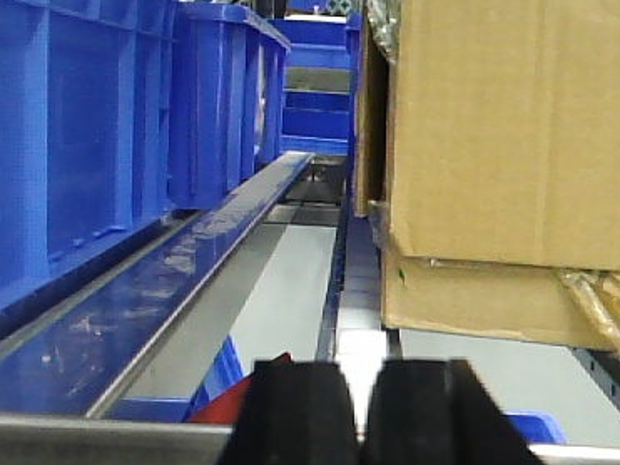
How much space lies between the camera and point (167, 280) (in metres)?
0.374

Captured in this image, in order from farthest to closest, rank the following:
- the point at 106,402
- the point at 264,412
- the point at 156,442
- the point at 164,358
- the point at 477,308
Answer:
1. the point at 477,308
2. the point at 164,358
3. the point at 106,402
4. the point at 156,442
5. the point at 264,412

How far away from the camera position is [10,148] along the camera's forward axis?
350 millimetres

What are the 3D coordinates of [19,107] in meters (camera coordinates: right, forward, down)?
(-0.122, 0.354, -0.053)

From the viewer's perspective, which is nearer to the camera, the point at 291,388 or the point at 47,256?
the point at 291,388

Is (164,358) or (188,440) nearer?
(188,440)

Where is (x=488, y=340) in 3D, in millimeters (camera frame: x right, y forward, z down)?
(78, 359, 47)

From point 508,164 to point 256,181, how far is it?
1.402 ft

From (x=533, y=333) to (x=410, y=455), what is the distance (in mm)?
276

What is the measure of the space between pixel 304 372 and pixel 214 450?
10.4 cm

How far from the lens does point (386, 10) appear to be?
1.129 ft

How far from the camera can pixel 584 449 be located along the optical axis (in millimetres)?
215

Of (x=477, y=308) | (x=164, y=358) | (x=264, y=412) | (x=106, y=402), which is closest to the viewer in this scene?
(x=264, y=412)

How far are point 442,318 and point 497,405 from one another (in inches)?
10.34

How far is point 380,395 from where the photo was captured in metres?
0.105

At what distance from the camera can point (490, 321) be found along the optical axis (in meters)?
0.357

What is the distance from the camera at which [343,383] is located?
0.109m

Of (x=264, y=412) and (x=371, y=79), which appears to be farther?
(x=371, y=79)

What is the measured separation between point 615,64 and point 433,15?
3.00 inches

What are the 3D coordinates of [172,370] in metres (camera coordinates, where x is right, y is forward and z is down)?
(-0.051, 0.316, 0.052)

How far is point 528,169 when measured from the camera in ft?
1.107

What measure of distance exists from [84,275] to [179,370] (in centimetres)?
13.0

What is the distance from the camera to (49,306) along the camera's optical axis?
38.3 cm
